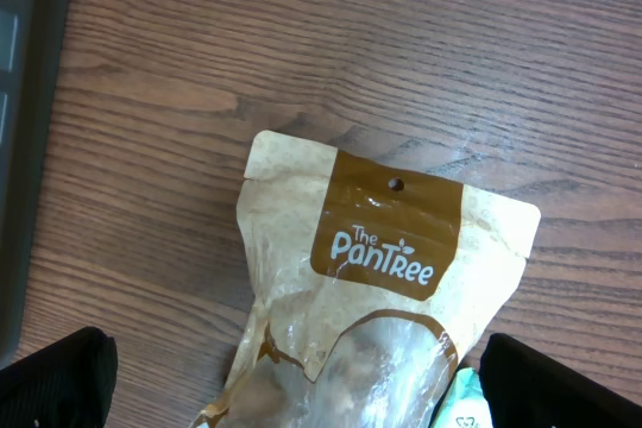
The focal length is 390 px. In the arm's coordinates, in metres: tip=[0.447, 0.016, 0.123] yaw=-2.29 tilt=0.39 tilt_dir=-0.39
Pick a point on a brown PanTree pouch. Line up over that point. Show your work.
Brown PanTree pouch: at (389, 247)
Going straight down, the gripper lands at: (317, 270)
Error right in the picture: about 0.033 m
Error up in the picture: about 0.011 m
Picture right, in the arm's axes = (cos(yaw), sin(yaw)) = (cos(-2.29), sin(-2.29)) = (-0.659, -0.752)
Picture up, in the arm's axes = (-sin(yaw), cos(yaw)) = (0.752, -0.659)
Move = error right * picture right + error up * picture up = 0.033 * (-0.659, -0.752) + 0.011 * (0.752, -0.659) = (-0.013, -0.032) m
Goal = tip + move = (0.447, 0.016) + (-0.013, -0.032) = (0.434, -0.016) m
Distance to move = sqrt((-0.013)^2 + (-0.032)^2) = 0.035 m
Already lined up (within 0.02 m)? 0.035 >= 0.02, so no
